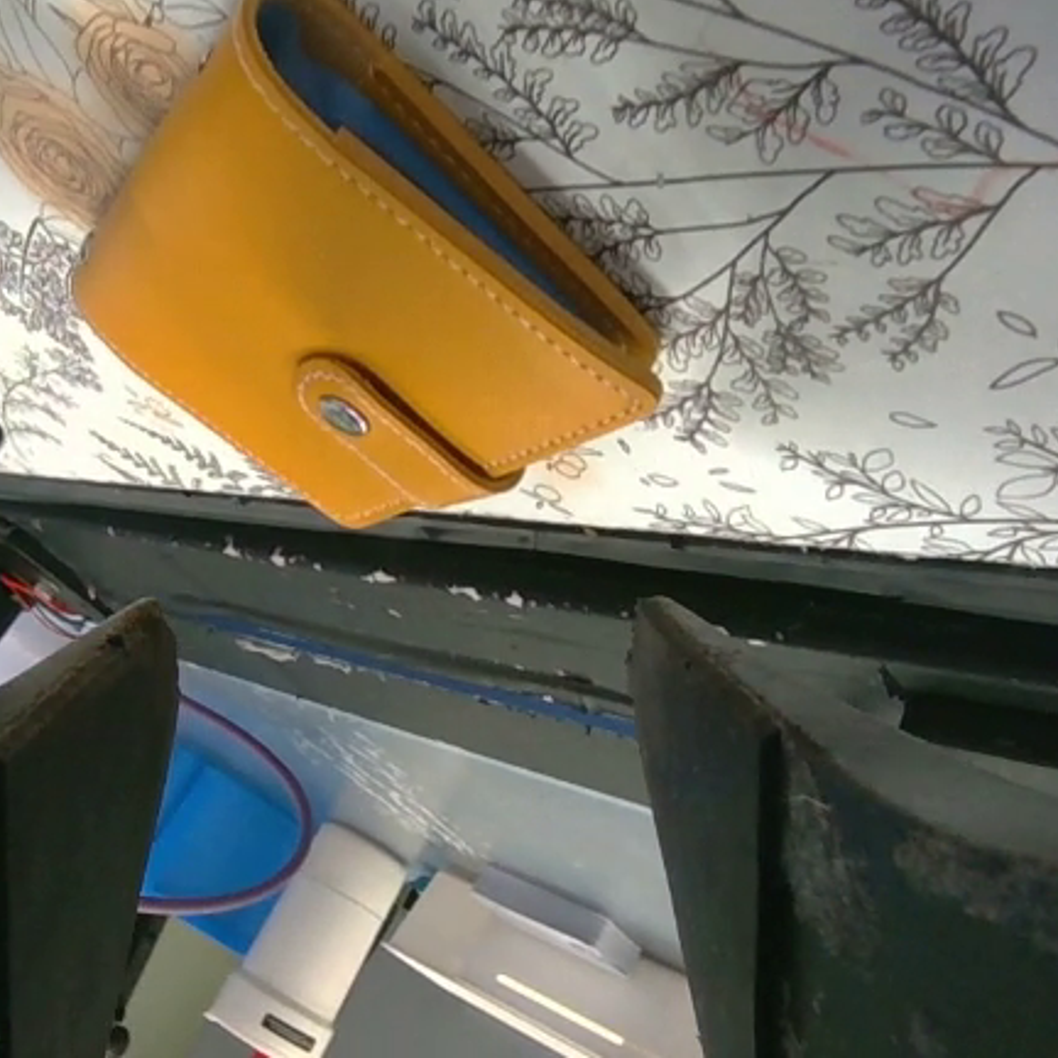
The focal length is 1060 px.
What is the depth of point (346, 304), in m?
0.159
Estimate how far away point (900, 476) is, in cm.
15.3
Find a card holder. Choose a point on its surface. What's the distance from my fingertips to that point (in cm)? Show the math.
Where the fingertips would meet: pixel (403, 613), depth ≈ 14.9 cm
Card holder: pixel (331, 280), depth ≈ 15.5 cm
Ahead = object depth − fingertip depth = 15.5 − 14.9 = 0.6 cm
Right of the fingertips ≈ -1.0 cm
Down from the fingertips ≈ -4.8 cm
Distance = √(ahead² + right² + down²) = √(0.6² + (-1.0)² + (-4.8)²) = 4.9 cm
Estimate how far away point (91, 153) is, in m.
0.194
